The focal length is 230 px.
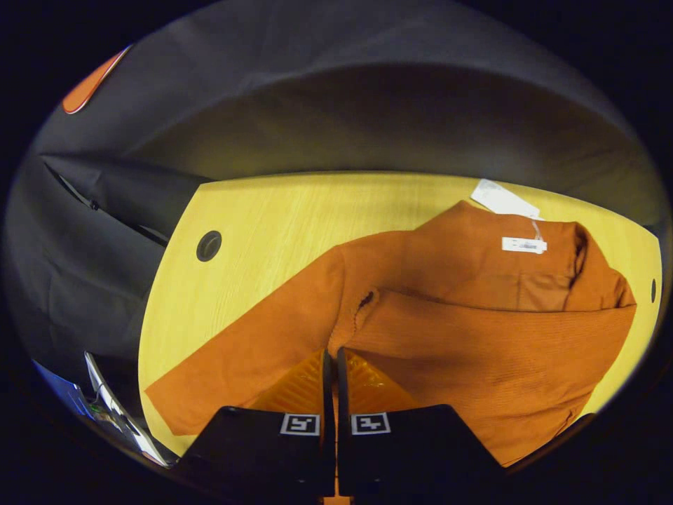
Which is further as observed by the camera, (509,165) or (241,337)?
(241,337)

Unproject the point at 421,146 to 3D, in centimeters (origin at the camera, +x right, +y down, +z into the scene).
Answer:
(8.3, -11.7, 18.7)

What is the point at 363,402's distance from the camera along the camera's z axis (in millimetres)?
79

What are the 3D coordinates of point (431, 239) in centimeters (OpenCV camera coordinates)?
(8.8, -1.4, 19.7)

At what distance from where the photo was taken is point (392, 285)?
0.188 meters

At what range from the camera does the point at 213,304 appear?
0.279 m

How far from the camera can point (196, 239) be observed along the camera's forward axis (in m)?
0.354

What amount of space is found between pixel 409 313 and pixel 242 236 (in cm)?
25.6

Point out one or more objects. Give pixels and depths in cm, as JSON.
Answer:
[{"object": "light wooden table", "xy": [278, 217], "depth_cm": 30.4}, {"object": "orange garment", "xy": [488, 337], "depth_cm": 13.9}, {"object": "white tag", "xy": [505, 200], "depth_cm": 19.9}]

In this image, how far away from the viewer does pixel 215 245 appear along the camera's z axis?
32.5 cm

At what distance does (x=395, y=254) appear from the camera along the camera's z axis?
0.659 feet

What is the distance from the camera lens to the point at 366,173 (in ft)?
0.928

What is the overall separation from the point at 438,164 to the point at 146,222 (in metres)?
0.686

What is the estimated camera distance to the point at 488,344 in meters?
0.137

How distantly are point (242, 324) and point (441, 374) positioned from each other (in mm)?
208

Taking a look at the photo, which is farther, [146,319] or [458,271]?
[146,319]

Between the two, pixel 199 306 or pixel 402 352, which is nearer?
pixel 402 352

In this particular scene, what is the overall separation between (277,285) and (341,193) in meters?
0.155
